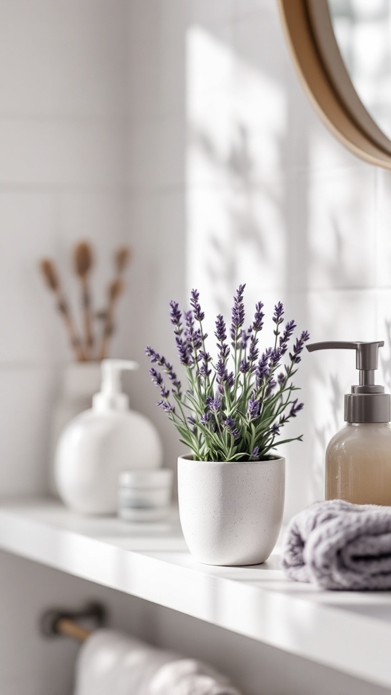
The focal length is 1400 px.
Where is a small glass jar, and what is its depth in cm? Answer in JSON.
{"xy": [144, 494], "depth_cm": 147.7}
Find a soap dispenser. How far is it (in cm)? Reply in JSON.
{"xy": [104, 446], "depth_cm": 152.5}
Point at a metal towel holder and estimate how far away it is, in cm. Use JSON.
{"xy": [70, 623], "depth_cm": 164.5}
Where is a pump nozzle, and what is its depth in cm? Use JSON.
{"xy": [366, 388], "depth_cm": 125.0}
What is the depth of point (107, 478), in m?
1.523
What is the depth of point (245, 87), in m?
1.498
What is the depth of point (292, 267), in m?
1.439
